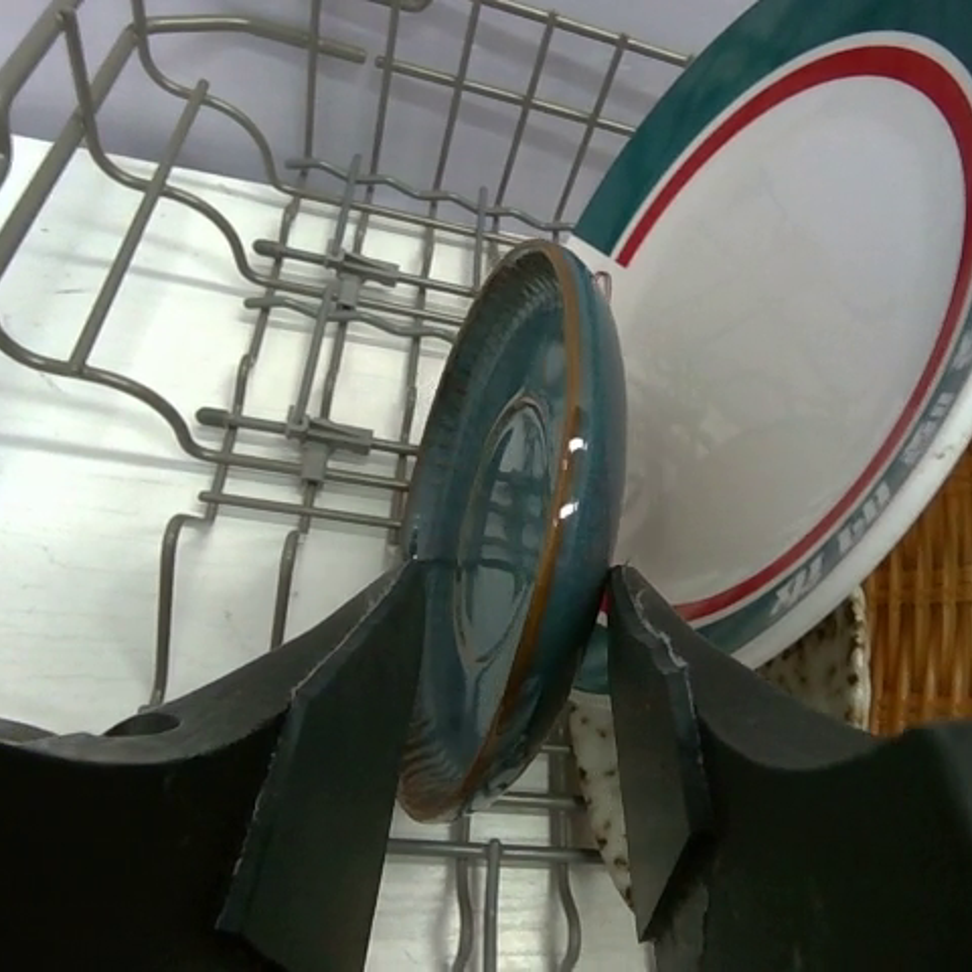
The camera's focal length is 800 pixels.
Considering only the image's vertical axis, the way the white round plate located at (823, 227) lies from the teal plate located at (517, 480) is up.
Carrying the teal plate located at (517, 480) to the white round plate located at (823, 227) means a horizontal move to the right in the frame.
